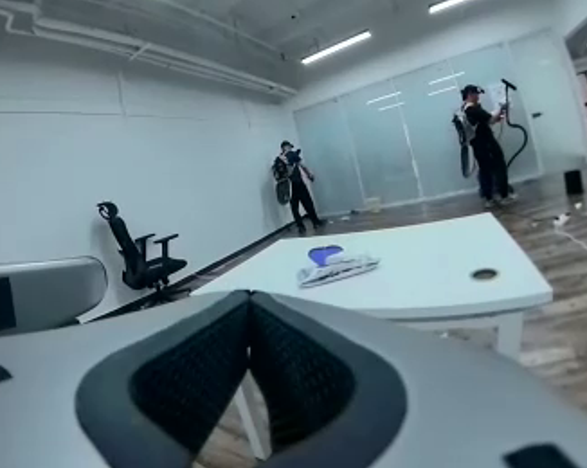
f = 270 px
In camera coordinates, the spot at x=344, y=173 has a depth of 511.2cm.
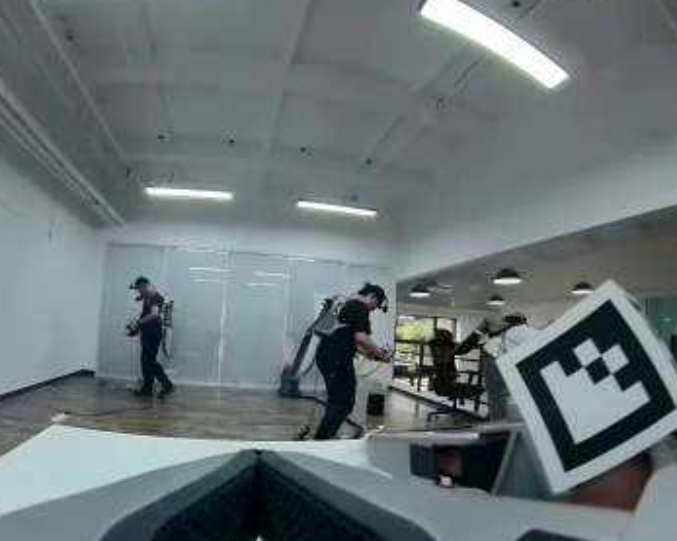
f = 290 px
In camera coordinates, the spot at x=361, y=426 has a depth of 284.0cm.
